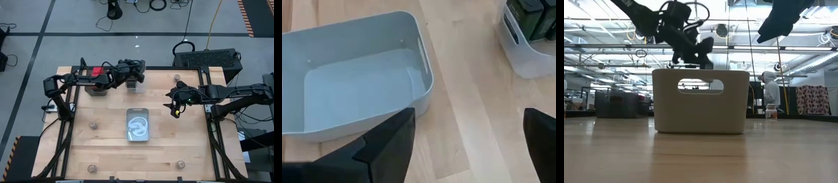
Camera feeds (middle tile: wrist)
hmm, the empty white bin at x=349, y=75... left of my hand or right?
Left.
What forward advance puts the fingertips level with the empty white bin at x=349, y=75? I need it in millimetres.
Around 237 mm.
